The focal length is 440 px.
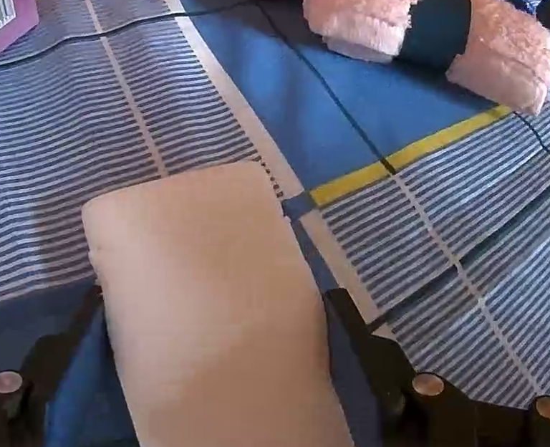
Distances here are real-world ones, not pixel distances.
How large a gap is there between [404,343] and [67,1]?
21.6cm

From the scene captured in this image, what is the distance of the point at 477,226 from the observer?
0.17 metres

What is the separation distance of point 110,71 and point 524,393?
0.22 meters

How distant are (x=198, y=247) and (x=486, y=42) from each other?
6.27 inches

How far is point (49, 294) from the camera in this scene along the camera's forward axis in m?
0.13

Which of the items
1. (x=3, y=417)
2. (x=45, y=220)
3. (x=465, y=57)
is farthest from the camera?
(x=465, y=57)

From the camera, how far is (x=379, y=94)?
19.3cm

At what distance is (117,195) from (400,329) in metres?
0.10

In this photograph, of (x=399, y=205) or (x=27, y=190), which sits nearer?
(x=27, y=190)

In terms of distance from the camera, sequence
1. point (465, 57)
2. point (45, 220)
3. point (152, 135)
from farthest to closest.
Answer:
point (465, 57) > point (152, 135) > point (45, 220)

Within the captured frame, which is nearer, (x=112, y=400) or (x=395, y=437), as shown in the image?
(x=395, y=437)

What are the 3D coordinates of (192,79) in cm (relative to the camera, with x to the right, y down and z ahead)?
(-3.4, -6.0, 17.6)

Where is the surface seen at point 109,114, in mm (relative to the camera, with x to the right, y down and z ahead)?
(-64, -42, 160)

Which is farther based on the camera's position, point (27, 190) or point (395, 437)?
point (27, 190)

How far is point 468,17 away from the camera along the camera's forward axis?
17.5cm

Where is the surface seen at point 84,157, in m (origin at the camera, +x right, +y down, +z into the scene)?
(-0.070, -0.023, 0.149)

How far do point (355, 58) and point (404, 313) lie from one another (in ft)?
0.39

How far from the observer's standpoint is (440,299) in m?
0.15

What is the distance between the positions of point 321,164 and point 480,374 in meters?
0.10

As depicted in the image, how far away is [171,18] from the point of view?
0.621 ft

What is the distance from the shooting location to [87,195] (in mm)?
144

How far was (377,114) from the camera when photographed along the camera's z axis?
0.19m

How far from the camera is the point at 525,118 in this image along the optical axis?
0.21 metres
